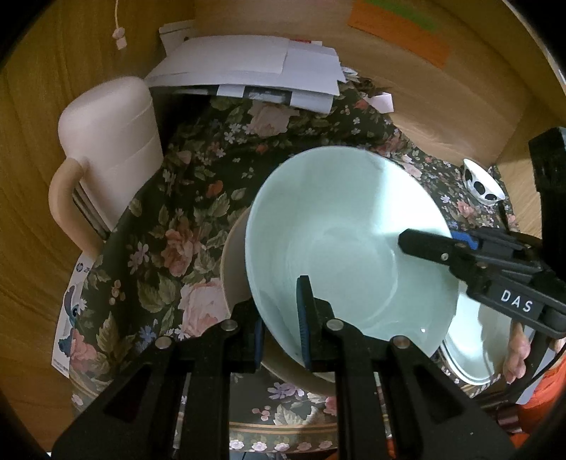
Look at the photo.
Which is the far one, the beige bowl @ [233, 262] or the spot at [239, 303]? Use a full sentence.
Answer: Of the beige bowl @ [233, 262] and the spot at [239, 303], the one with the larger depth is the beige bowl @ [233, 262].
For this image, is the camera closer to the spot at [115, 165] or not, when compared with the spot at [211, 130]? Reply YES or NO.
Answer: YES
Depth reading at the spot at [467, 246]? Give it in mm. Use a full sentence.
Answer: From where the picture was taken, the spot at [467, 246] is about 94 mm away.
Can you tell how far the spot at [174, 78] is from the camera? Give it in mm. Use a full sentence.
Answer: In this image, the depth of the spot at [174, 78] is roughly 159 mm.
